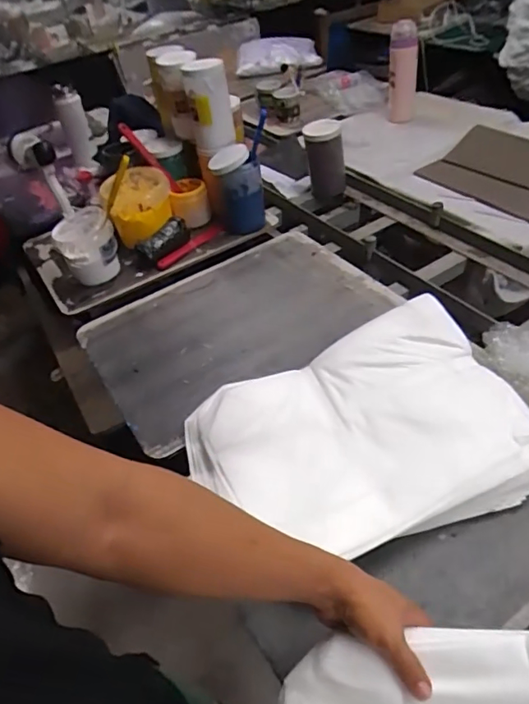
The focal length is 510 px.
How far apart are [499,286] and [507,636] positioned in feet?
2.783

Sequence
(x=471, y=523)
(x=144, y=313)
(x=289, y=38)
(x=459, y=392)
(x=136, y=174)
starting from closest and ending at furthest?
(x=471, y=523) < (x=459, y=392) < (x=144, y=313) < (x=136, y=174) < (x=289, y=38)

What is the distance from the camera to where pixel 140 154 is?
1240 mm

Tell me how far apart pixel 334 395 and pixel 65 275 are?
71.5cm

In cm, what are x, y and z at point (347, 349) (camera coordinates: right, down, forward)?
(13.3, -0.5, 81.3)

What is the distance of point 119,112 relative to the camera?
1593 millimetres

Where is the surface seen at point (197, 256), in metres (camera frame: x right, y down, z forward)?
(-0.158, -0.226, 1.205)

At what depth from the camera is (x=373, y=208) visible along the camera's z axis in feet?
4.320

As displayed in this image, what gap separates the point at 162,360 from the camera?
93.8 cm

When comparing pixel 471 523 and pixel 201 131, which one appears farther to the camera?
pixel 201 131

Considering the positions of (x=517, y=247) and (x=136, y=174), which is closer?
(x=517, y=247)

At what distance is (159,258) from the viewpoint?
45.89 inches

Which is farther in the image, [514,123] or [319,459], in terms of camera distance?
[514,123]

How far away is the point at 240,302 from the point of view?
3.469 ft

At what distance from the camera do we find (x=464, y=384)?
2.402ft

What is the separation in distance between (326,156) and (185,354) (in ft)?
2.298

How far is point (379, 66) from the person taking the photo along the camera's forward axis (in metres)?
2.426

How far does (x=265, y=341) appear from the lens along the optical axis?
0.942 m

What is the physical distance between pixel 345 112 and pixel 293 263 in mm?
908

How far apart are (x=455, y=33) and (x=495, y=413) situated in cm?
235.7

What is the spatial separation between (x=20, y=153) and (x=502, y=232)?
1.113 metres

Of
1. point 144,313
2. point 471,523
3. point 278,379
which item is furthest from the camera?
point 144,313

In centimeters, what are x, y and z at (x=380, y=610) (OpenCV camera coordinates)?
(10.9, 24.2, 47.8)
